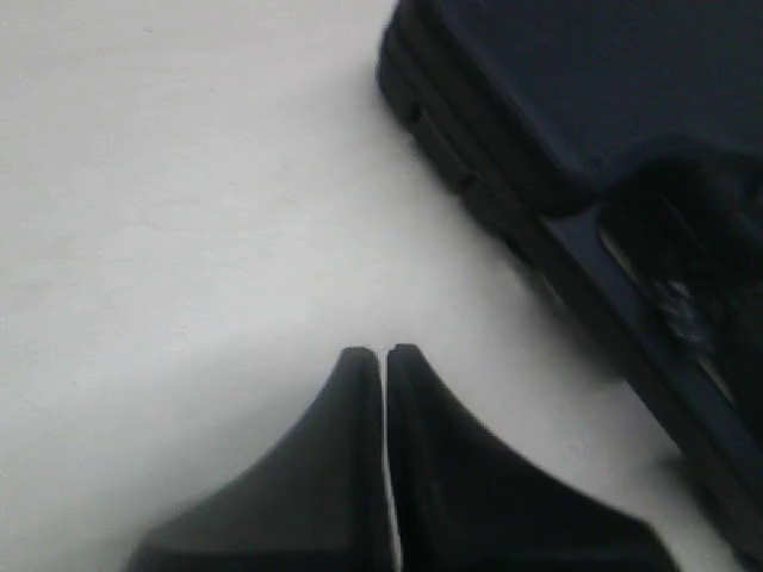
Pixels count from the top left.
[request] How far forward must the end effector still travel before its fingertips draw level with the black case at [541, 104]?
1. 4.2 centimetres 2. 7.0 centimetres
[reply] 2
[request] Should the end effector go left or right so it's aligned with the black case at [541, 104]?
1. left 2. right
[reply] 2
[request] My hand camera: how far up or down to the black case at [541, 104] from my aim?
1. down by 5.5 centimetres 2. up by 5.5 centimetres
[reply] 2
